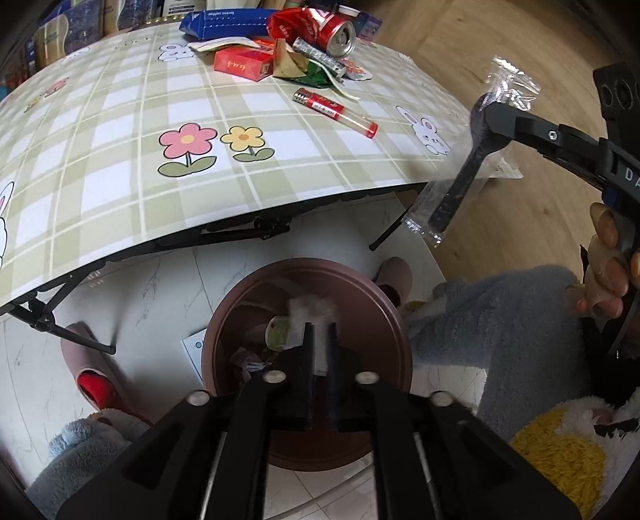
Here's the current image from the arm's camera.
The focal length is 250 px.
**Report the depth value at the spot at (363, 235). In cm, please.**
The depth is 80.9 centimeters.

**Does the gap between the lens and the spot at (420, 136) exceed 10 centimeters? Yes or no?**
Yes.

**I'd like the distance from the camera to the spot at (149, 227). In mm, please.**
I'd say 105 millimeters.

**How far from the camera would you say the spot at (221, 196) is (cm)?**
Its depth is about 12.6 centimeters.

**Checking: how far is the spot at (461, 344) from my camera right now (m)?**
About 0.339 meters from the camera.

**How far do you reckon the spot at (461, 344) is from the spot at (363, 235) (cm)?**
Looks like 53.0 centimeters.

